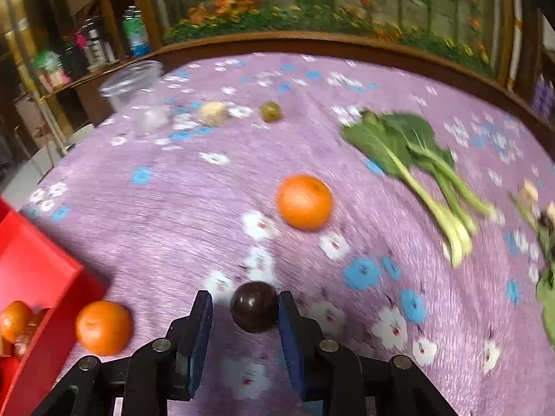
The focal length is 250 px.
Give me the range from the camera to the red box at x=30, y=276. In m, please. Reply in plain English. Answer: The distance from the camera to the red box at x=30, y=276 is 0.158 meters.
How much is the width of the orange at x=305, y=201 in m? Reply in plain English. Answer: From the image, the width of the orange at x=305, y=201 is estimated at 0.035 meters.
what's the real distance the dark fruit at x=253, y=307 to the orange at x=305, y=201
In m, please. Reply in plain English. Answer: A string stretched from the dark fruit at x=253, y=307 to the orange at x=305, y=201 would measure 0.068 meters.
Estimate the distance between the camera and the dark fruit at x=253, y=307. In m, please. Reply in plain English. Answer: The camera sees the dark fruit at x=253, y=307 at a depth of 0.115 meters.
